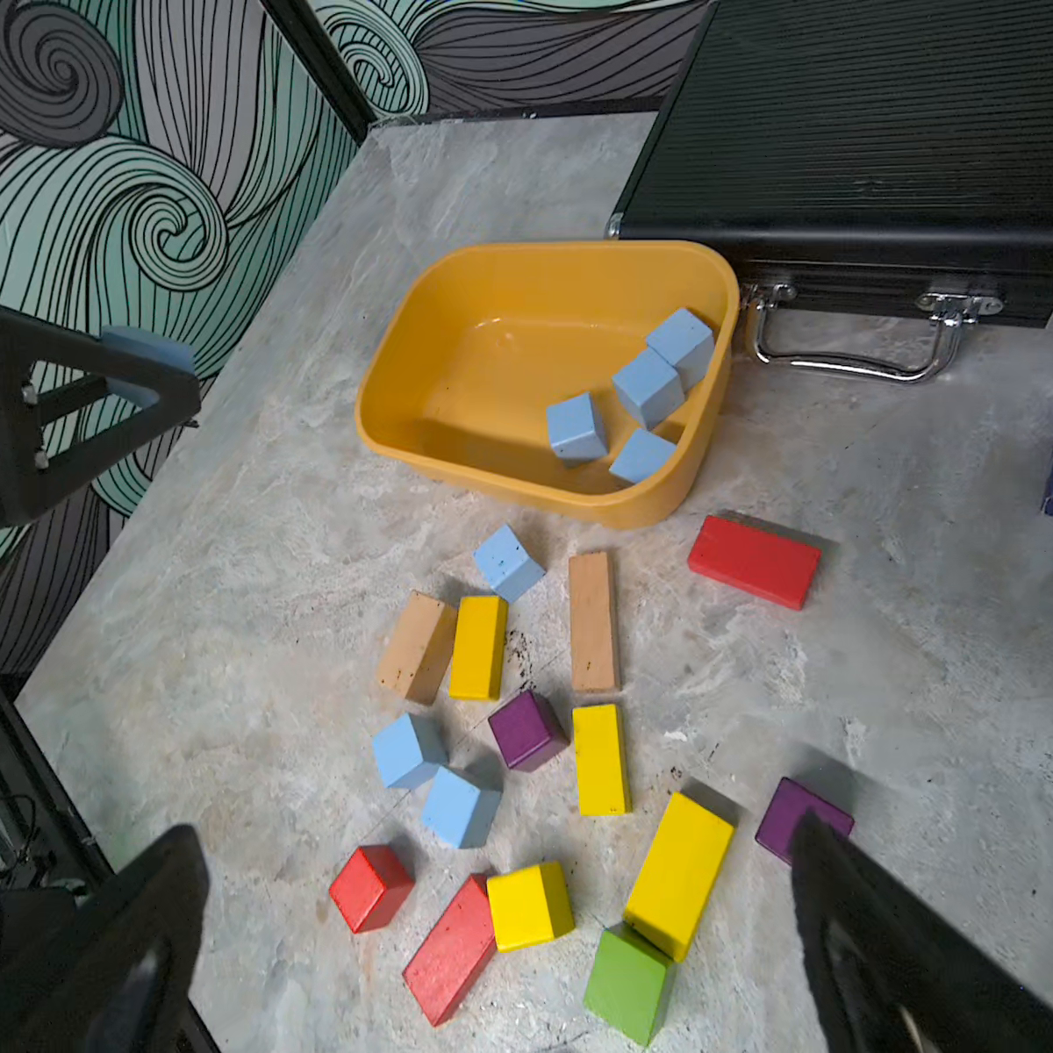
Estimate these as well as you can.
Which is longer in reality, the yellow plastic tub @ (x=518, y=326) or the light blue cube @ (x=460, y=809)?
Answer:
yellow plastic tub
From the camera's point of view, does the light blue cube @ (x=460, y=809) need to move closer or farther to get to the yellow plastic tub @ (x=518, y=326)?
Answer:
farther
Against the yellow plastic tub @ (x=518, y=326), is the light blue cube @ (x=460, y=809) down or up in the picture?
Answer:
down
